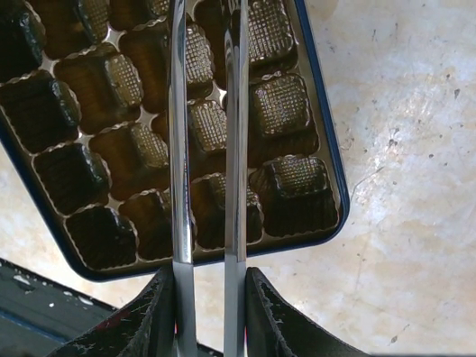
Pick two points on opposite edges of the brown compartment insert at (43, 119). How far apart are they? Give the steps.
Real size ≈ 4.3 cm
Edges: (28, 78), (53, 145)
Size in pixels = √((53 - 28)² + (145 - 78)²) = 72 px
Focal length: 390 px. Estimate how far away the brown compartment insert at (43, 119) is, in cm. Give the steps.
Distance from the camera = focal length × real size / size in pixels = 390 × 4.3 / 72 = 23.3 cm
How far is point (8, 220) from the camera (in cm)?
33.6
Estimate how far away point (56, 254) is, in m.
0.341
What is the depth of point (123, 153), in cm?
25.2
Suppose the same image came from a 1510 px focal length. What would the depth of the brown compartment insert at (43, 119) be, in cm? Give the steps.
Distance from the camera = focal length × real size / size in pixels = 1510 × 4.3 / 72 = 90.2 cm
